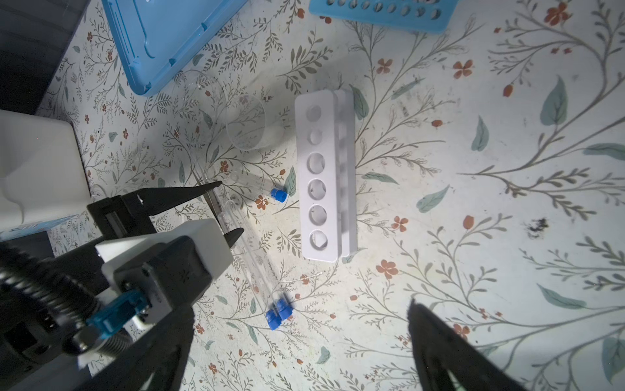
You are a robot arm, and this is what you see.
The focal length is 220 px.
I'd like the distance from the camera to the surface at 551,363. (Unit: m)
0.175 m or so.
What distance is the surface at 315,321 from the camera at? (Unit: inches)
Maybe 10.5 in.
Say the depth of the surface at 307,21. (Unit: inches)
Roughly 9.1 in from the viewpoint.
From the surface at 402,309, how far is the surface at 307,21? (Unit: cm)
Somewhere around 29.6 cm.
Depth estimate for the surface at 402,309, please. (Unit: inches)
Depth: 8.7 in.
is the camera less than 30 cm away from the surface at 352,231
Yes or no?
Yes
